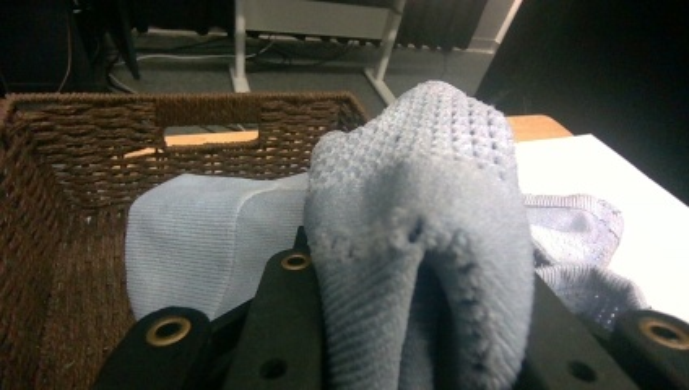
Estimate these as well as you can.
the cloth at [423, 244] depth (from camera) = 6 centimeters
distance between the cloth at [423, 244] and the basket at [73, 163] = 33 centimeters
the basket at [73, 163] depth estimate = 28 centimeters
